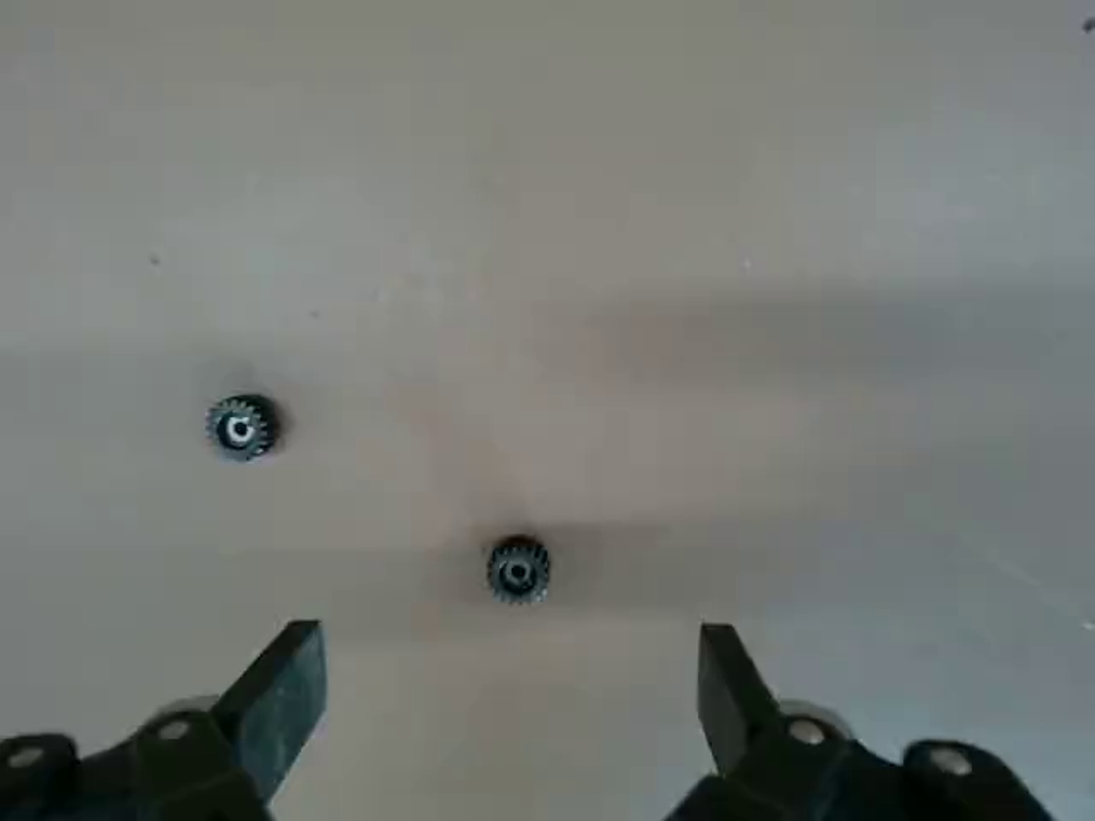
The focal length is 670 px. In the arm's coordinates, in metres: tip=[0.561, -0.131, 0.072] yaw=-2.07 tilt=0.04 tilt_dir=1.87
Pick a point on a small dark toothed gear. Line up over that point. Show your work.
Small dark toothed gear: at (519, 565)
Going straight down, the gripper lands at: (536, 530)
Offset right in the image ~ -0.005 m
Offset up in the image ~ -0.011 m
Image right, in the arm's axes = (cos(yaw), sin(yaw)) = (cos(-2.07), sin(-2.07)) = (-0.479, -0.878)
Image up, in the arm's axes = (-sin(yaw), cos(yaw)) = (0.878, -0.479)
Move = offset right * image right + offset up * image up = -0.005 * (-0.479, -0.878) + (-0.011) * (0.878, -0.479) = (-0.007, 0.010) m
Target = tip + move = (0.561, -0.131) + (-0.007, 0.010) = (0.554, -0.121) m
Distance to move = sqrt((-0.007)**2 + 0.010**2) = 0.012 m
Already lined up (within 0.02 m)? 0.012 < 0.02, so yes
